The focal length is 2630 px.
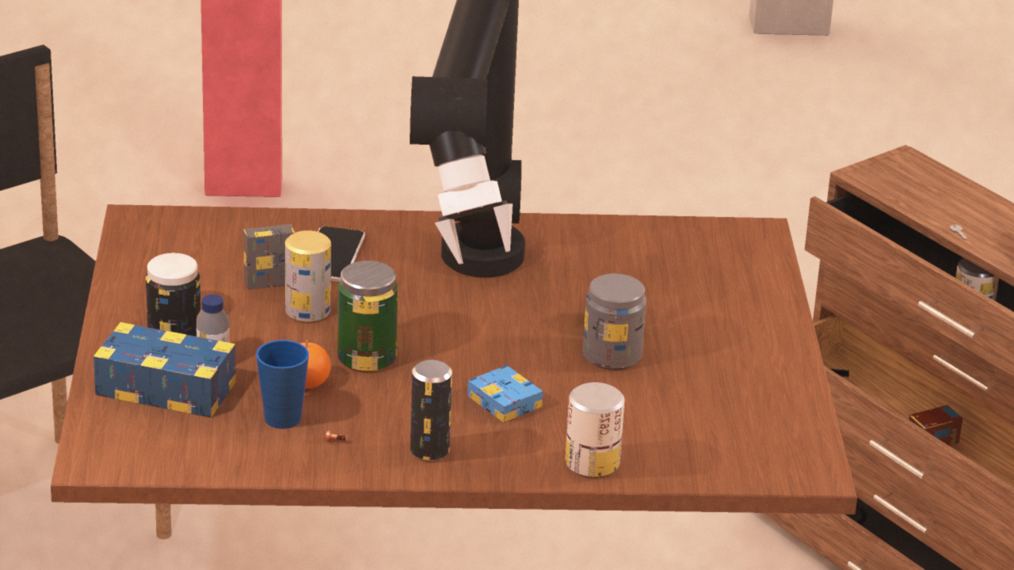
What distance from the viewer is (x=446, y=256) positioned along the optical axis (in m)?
3.98

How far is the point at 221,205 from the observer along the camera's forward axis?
6.00 meters

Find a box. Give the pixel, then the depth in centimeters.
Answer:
(265,256), 389.0 centimeters

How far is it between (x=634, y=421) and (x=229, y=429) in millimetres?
559

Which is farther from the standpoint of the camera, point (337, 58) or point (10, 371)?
point (337, 58)

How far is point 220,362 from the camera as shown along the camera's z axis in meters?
3.62

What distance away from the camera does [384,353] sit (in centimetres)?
371.9

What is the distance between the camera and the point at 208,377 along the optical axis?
3.58 metres

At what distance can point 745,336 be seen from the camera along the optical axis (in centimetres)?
385.7

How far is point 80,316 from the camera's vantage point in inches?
184.74

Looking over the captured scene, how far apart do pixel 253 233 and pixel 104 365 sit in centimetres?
36.5

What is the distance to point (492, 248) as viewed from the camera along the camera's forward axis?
13.035 feet

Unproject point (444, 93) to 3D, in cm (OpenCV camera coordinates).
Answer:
(-8.6, -26.5, 363.8)

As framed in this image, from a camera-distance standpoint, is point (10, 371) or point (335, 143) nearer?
point (10, 371)

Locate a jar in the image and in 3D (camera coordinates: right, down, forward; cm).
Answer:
[173,294], at (-47.4, 1.3, 372.7)

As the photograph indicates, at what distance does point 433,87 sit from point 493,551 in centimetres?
148.5

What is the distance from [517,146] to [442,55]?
261.0 centimetres

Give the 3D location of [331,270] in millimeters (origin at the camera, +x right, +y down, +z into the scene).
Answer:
(-264, -22, 3954)

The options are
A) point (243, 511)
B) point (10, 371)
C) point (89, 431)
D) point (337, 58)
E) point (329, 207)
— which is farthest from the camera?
point (337, 58)
